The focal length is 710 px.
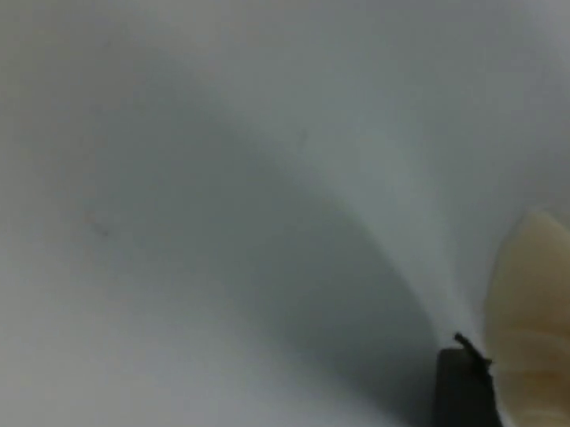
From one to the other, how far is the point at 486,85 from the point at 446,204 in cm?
2.1

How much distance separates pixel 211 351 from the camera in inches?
4.42

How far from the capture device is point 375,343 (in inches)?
4.68

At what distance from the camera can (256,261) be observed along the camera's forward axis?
112 mm

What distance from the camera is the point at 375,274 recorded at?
118mm

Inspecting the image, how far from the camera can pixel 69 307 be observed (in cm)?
10.7

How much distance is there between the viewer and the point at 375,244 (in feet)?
0.384

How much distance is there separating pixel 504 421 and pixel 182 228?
0.069m

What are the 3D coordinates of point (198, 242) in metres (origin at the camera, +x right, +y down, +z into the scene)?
(-0.013, 0.004, 0.110)

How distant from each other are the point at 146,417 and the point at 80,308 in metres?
0.020

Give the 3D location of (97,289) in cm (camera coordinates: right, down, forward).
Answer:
(-2.7, 1.1, 10.7)

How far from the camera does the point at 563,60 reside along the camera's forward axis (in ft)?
0.400

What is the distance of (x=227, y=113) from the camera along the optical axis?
0.357 feet

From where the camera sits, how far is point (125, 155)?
10.6 centimetres

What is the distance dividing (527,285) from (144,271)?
0.064 metres

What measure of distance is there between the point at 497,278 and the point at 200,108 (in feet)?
0.192

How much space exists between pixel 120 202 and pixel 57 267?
13 mm

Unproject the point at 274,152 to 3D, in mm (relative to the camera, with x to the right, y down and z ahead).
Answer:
(-2, -10, 111)
